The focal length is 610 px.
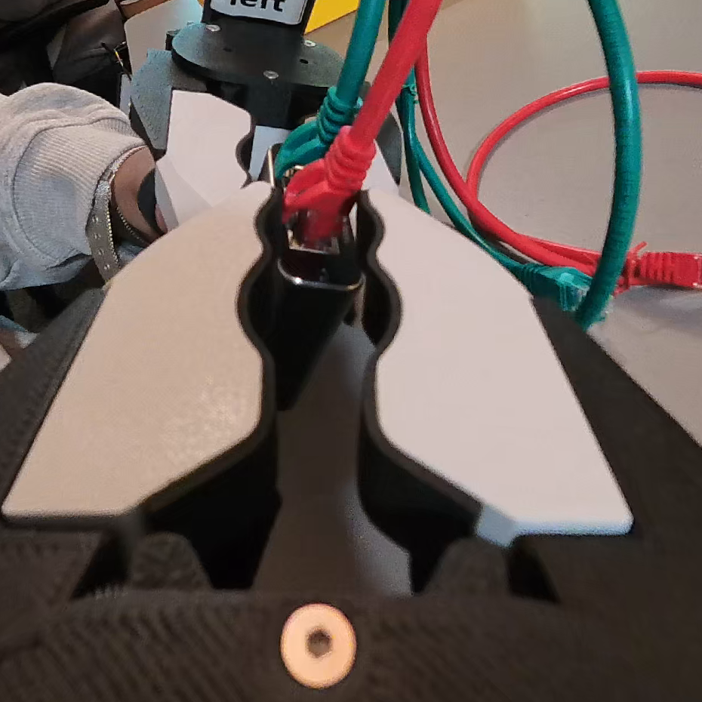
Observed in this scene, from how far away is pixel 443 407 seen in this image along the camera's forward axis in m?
0.08

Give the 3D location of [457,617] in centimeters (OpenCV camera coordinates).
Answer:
(0.9, 2.2, 5.9)

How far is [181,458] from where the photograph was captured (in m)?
0.07

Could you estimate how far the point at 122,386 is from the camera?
0.262 ft

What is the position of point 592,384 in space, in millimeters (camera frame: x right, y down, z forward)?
(32, 3, 85)

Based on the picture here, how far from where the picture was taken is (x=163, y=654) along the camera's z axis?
0.182ft

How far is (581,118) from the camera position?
1.031ft

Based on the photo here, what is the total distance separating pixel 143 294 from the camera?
9.3 cm

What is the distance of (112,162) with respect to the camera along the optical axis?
27.7 cm

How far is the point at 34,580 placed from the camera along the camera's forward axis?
0.06 meters

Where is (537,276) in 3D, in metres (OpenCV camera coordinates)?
(0.074, -0.033, 0.249)

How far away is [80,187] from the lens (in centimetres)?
27.9
